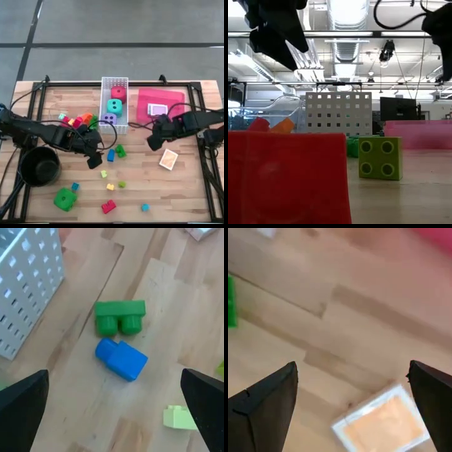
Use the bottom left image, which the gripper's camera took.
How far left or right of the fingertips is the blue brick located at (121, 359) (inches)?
0.6 inches to the right
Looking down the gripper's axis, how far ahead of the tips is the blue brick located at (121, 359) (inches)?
about 4.5 inches
